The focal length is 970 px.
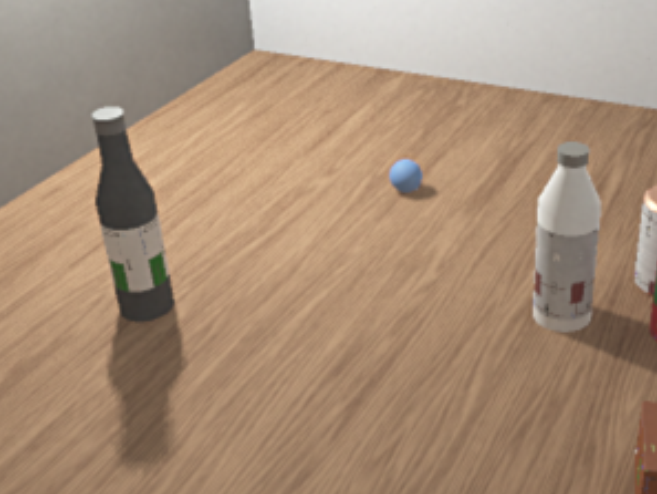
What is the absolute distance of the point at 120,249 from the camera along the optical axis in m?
1.010

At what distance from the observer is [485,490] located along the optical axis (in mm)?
813

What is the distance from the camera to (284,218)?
122.6cm

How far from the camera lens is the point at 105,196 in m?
0.986

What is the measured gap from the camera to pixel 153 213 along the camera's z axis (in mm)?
1010

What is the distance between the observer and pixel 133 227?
99.7cm

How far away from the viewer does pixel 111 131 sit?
0.956 metres
